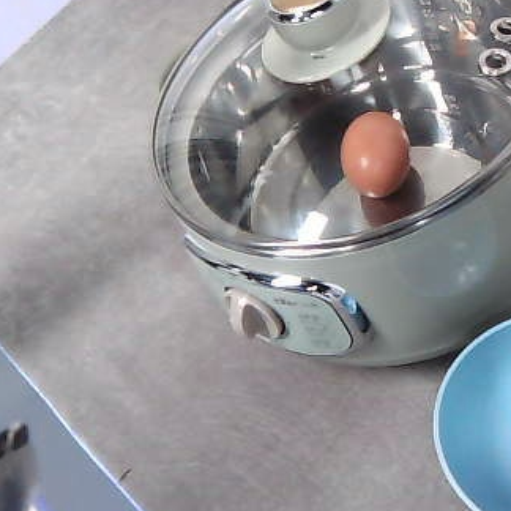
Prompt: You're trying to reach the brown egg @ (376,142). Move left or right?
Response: Right

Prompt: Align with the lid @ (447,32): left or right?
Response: Right

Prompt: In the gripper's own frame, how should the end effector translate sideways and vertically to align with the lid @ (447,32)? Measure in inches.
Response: Right by 3.9 in; up by 2.8 in

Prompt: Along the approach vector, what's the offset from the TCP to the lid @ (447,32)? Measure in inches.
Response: 13.6 in

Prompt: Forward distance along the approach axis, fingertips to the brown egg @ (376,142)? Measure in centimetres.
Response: 30.9 cm

